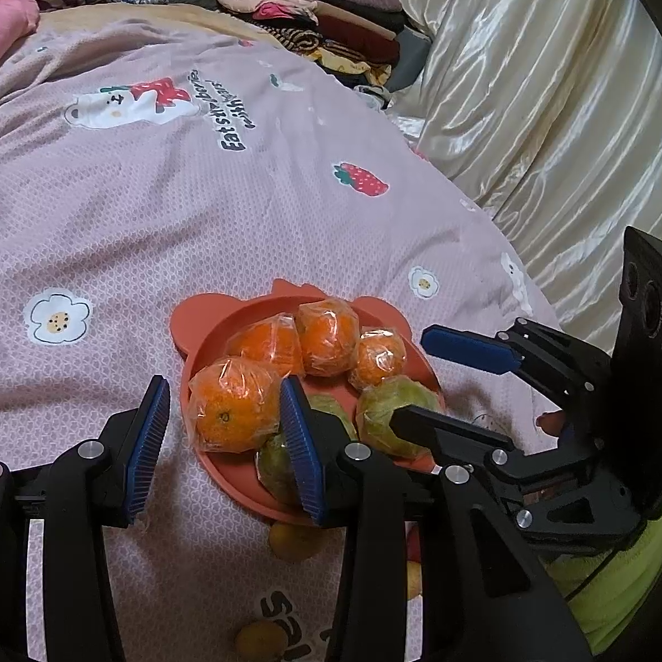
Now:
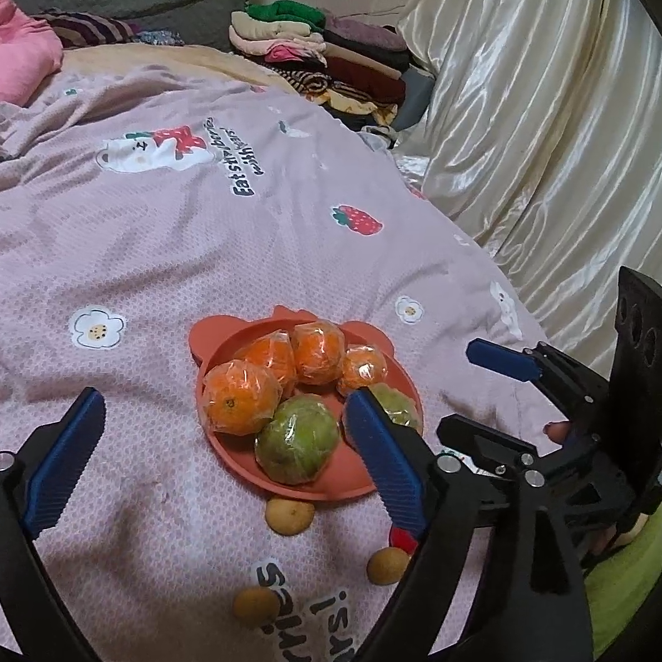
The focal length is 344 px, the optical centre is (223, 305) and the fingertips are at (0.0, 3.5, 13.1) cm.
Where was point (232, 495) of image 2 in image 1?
[229, 520]
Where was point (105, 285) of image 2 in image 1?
[66, 262]
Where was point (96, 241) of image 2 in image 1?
[59, 208]
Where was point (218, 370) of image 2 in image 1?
[208, 372]
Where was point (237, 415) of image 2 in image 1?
[234, 432]
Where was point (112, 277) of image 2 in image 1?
[74, 252]
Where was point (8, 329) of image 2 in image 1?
out of view
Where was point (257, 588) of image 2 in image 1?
[261, 622]
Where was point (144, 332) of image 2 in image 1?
[115, 319]
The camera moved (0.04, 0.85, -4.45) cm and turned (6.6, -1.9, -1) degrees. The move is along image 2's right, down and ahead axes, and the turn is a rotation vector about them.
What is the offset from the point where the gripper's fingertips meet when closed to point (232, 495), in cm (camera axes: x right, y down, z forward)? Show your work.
Match in image 1: (229, 520)
Lens distortion: too large to triangulate
Depth: about 16.5 cm
Right of the camera: about 0.4 cm
Down from the camera: about 10.3 cm
From the fingertips = (right, down, depth) - fingertips = (0.4, 10.3, 16.5) - (0.0, 3.5, 13.1) = (0.4, 6.8, 3.4) cm
If I closed now, would that point be between the fingertips? no
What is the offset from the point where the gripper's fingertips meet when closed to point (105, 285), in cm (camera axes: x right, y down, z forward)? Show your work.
Match in image 1: (66, 262)
Lens distortion: too large to triangulate
Depth: about 21.9 cm
Right of the camera: about -7.9 cm
Down from the camera: about -1.3 cm
From the fingertips = (right, down, depth) - fingertips = (-7.9, -1.3, 21.9) - (0.0, 3.5, 13.1) = (-7.9, -4.8, 8.8) cm
If I closed now, would that point be between the fingertips? no
